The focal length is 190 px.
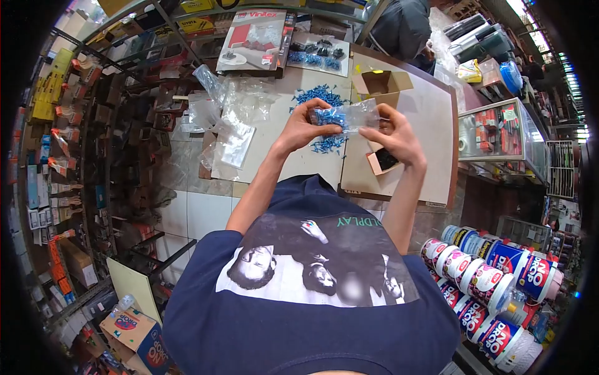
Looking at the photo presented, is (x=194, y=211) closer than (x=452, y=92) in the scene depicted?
No

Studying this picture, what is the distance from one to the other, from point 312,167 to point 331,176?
78 mm

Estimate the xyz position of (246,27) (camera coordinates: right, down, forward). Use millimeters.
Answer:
(-206, -596, 510)

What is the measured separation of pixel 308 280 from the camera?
204 mm

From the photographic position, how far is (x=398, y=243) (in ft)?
1.113

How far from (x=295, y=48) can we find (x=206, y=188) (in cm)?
118.1

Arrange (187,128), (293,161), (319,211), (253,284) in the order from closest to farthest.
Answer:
(253,284) < (319,211) < (293,161) < (187,128)

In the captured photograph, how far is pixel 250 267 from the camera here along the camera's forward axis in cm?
21.5

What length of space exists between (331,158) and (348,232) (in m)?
0.417

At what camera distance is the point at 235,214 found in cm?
37.1

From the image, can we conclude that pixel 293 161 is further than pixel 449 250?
No

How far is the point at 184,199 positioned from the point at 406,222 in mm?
1586

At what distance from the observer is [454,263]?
1.146 meters

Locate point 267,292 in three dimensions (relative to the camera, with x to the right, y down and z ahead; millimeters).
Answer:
(-37, 113, 183)

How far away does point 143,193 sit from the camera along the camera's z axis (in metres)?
1.244

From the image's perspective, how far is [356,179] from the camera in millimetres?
698

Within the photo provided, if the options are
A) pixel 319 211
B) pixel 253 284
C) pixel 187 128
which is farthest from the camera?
pixel 187 128

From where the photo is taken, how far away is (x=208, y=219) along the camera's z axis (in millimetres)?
1406

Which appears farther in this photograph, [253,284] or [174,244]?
[174,244]

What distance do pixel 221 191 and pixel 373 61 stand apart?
128.4cm

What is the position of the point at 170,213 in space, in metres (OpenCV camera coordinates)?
(-1.175, 0.240, 1.414)

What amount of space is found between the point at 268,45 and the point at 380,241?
67.3 cm

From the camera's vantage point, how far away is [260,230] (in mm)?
300
